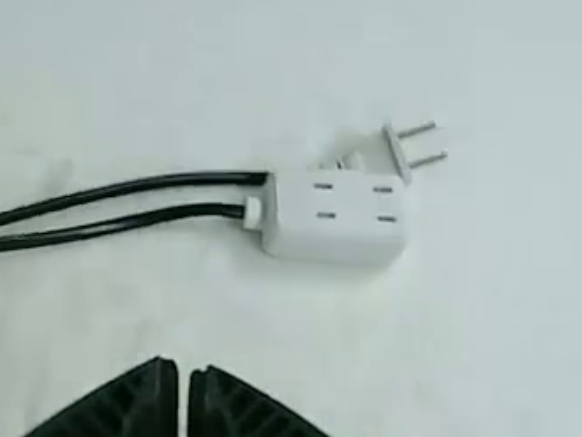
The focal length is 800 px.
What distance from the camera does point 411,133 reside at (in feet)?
1.05

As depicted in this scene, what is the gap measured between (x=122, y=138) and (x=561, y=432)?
182 millimetres

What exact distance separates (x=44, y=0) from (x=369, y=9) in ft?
0.44

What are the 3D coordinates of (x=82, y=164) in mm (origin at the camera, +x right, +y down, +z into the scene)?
(-74, -19, 279)

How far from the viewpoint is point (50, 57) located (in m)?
0.30

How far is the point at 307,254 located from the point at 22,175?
103mm

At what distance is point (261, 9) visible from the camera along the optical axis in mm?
335

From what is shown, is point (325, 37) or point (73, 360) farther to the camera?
point (325, 37)

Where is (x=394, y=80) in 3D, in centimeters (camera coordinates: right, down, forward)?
(4.1, -5.6, 33.3)

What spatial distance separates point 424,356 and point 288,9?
0.15 metres

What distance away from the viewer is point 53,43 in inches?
11.86

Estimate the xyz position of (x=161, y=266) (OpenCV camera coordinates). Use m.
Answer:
(-0.044, 0.016, 0.268)

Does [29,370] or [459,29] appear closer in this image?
[29,370]

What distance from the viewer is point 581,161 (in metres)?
0.34

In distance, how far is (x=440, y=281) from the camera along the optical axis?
0.29 metres

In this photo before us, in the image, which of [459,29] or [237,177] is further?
[459,29]

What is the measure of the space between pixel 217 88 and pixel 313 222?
0.07m

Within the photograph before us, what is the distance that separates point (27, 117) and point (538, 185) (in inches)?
7.72

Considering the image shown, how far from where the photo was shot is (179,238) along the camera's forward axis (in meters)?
0.28

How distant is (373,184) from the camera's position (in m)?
0.29

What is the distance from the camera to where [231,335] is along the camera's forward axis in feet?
0.86
